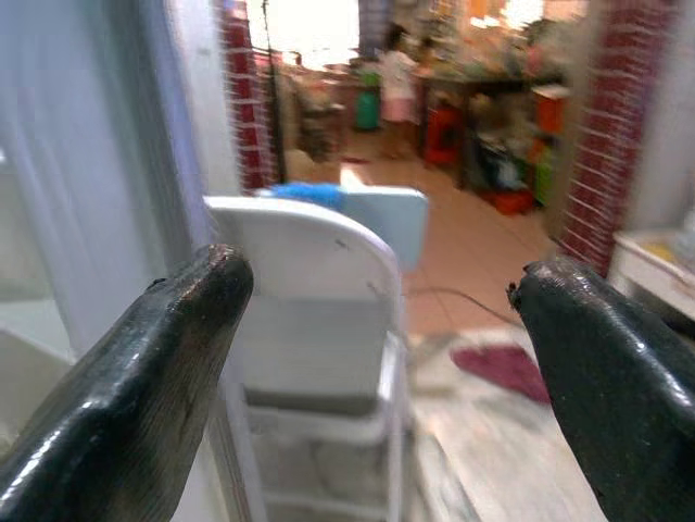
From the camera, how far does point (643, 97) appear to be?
1020 millimetres

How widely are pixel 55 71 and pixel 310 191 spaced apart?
59.8cm

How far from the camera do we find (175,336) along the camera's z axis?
0.219ft

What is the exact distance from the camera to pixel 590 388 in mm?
71

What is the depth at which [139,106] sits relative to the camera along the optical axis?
1.091ft

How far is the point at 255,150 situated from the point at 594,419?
0.994 meters

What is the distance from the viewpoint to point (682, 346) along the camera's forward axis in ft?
0.207

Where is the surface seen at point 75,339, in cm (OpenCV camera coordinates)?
(-23.0, 6.8, 36.8)

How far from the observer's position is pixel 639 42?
97.6 centimetres

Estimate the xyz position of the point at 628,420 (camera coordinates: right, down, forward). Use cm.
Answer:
(4.1, 2.4, 6.3)

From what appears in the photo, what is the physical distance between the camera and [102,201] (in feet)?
1.123

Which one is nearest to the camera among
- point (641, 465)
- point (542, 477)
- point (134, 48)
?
point (641, 465)

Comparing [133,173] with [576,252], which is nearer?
[133,173]

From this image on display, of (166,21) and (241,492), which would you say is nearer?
(166,21)

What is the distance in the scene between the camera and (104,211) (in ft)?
1.132

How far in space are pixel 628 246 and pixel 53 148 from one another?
1232 millimetres

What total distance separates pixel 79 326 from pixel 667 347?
0.409 metres
